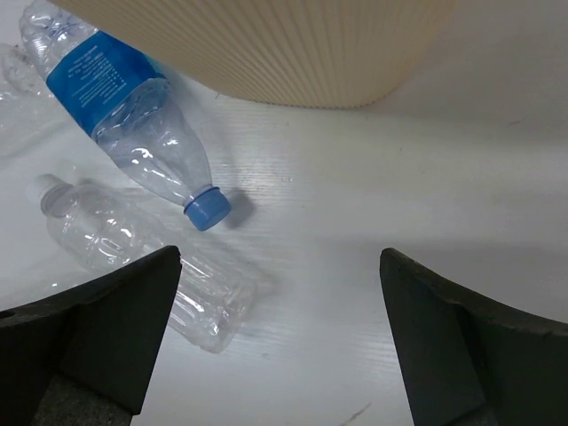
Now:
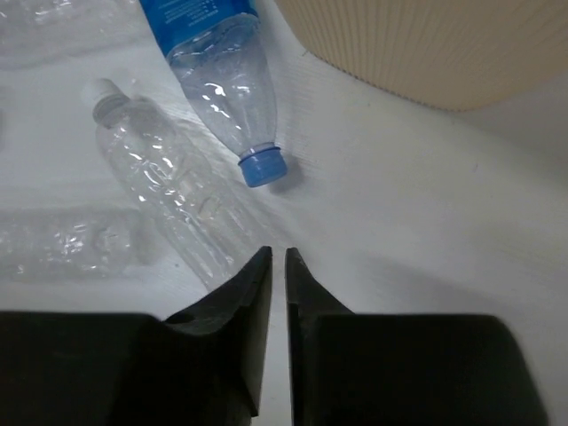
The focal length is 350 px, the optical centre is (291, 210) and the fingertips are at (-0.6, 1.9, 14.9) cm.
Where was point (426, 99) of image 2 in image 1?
[337, 103]
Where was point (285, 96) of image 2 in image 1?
[212, 139]
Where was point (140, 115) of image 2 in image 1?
[87, 197]
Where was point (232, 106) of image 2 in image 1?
[166, 163]
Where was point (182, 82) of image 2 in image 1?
[110, 154]
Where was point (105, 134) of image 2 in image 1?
[55, 224]
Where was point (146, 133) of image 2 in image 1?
[98, 210]
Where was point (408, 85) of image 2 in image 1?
[318, 96]
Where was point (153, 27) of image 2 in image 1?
[72, 113]
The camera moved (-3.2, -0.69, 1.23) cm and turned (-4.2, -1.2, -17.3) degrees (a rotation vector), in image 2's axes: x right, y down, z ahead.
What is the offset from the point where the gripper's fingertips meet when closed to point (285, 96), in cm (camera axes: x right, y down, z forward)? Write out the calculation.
Match in image 1: (212, 139)
Lens distortion: small
Without the rotation = (212, 139) rotated by (4.2, 1.2, 17.3) degrees = (247, 93)
Shift in x = 247 - 285 = -38 px
Pixels from centre = 247 - 291 = -44 px
Depth = (focal length × move right - pixels from centre × move ahead) / shift = (350 × (-3.2) - (-44) × 1.23) / (-38) = (-1120 - (-54.12)) / (-38) = -1065.88 / (-38) = 28.0 cm
Right of the camera = (x - centre x) × depth / focal length = (285 - 291) × 28.0 / 350 = -0.5 cm
Down from the camera = (y - centre y) × depth / focal length = (96 - 210) × 28.0 / 350 = -9.1 cm
From the fingertips = (right, down, depth) - fingertips = (-0.5, -9.1, 28.0) - (-0.6, 1.9, 14.9) = (0.1, -11.0, 13.1) cm
Between the fingers? no
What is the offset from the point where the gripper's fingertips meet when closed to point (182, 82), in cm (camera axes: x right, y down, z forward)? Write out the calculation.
Match in image 1: (110, 154)
Lens distortion: small
Without the rotation = (110, 154) rotated by (4.2, 1.2, 17.3) degrees = (144, 77)
Shift in x = 144 - 182 = -38 px
Pixels from centre = 144 - 291 = -147 px
Depth = (focal length × move right - pixels from centre × move ahead) / shift = (350 × (-3.2) - (-147) × 1.23) / (-38) = (-1120 - (-180.81)) / (-38) = -939.19 / (-38) = 24.7 cm
Right of the camera = (x - centre x) × depth / focal length = (182 - 291) × 24.7 / 350 = -7.7 cm
Down from the camera = (y - centre y) × depth / focal length = (82 - 210) × 24.7 / 350 = -9.0 cm
From the fingertips = (right, down, depth) - fingertips = (-7.7, -9.0, 24.7) - (-0.6, 1.9, 14.9) = (-7.1, -10.9, 9.8) cm
Between the fingers? no
